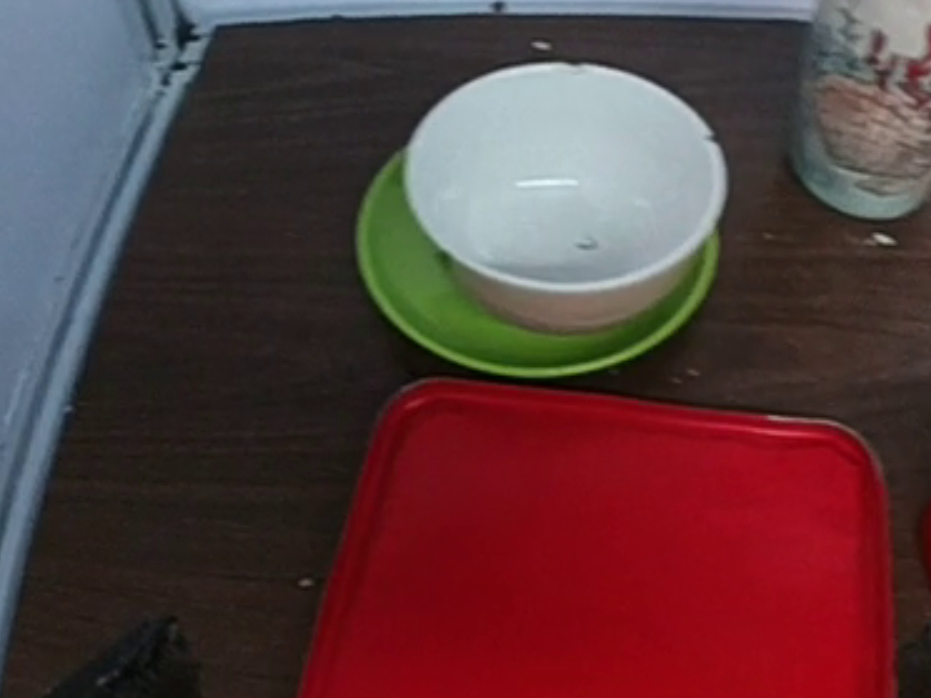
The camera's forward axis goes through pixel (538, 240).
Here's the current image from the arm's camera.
Question: Report the 3D vector pointing from the gripper's fingertips to the red lid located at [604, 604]. Axes: x right, y down, z forward. Units: centimetres.
Answer: (2.1, 7.1, 17.4)

